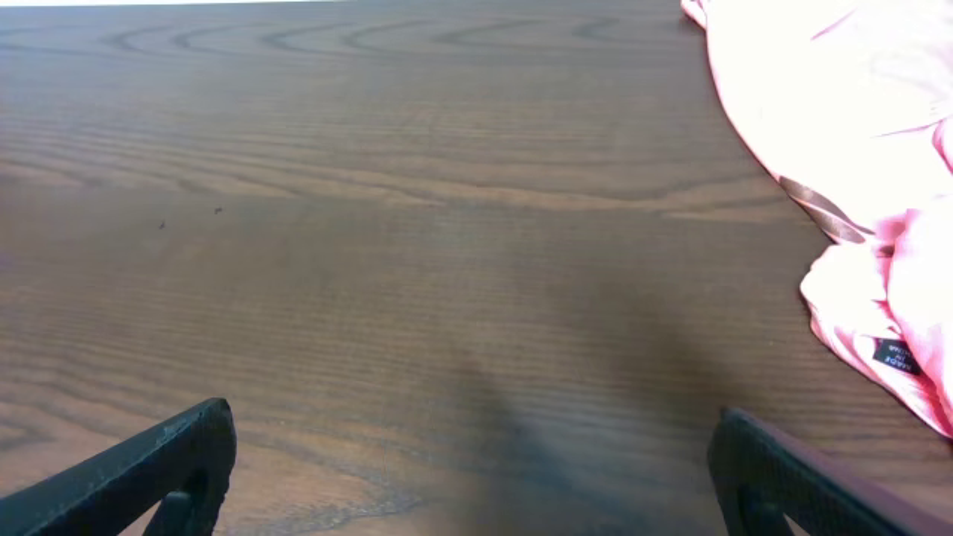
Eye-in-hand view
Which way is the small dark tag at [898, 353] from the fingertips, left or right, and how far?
Best guess: 195 mm right.

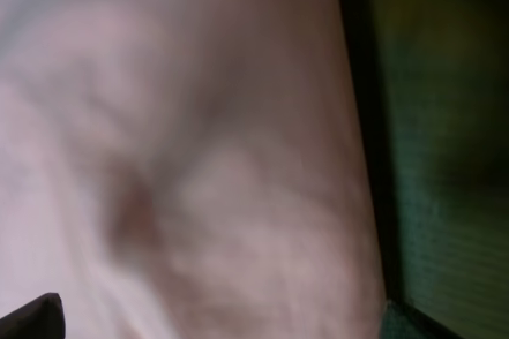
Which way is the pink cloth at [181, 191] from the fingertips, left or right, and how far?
Best guess: 14 mm left.

